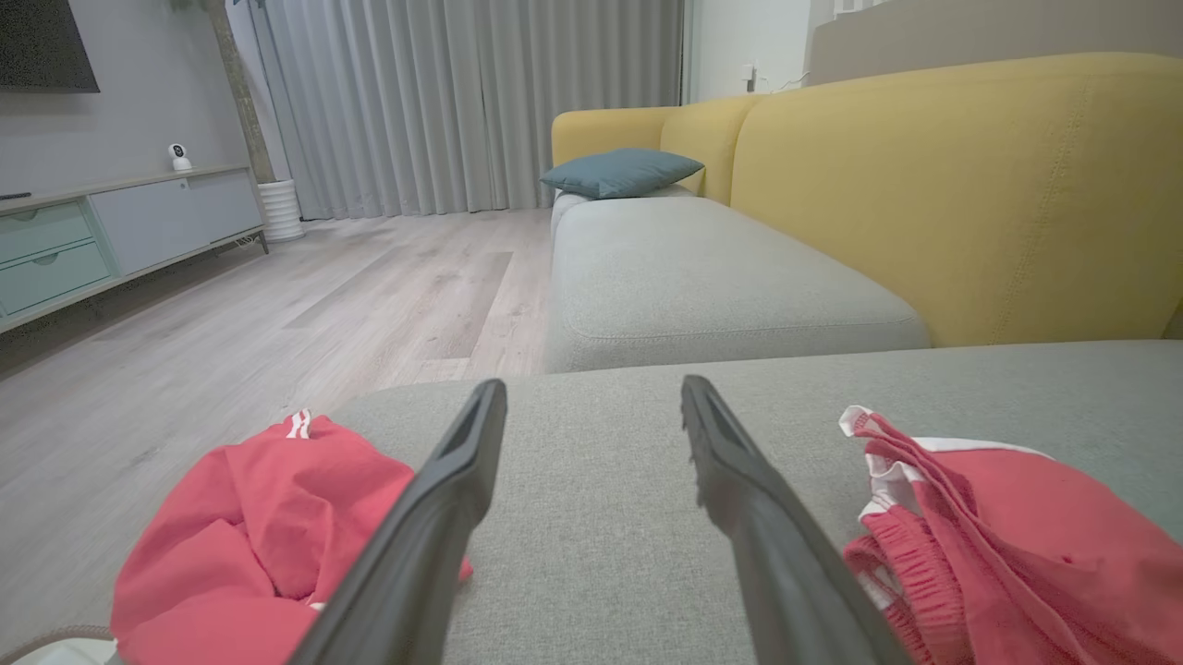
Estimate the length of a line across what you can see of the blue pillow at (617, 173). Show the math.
True size ≈ 64.7 cm
Endpoints: (541, 180), (703, 166)
Apparent size = √((703 - 541)² + (180 - 166)²) = 163 px
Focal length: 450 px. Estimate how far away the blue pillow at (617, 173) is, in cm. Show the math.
Depth = focal length · true size / apparent size = 450 · 64.7 / 163 = 178.6 cm
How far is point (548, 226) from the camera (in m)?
2.952
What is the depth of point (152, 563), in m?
0.247
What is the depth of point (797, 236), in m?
1.101
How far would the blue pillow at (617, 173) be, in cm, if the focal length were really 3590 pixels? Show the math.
Depth = focal length · true size / apparent size = 3590 · 64.7 / 163 = 1425.0 cm
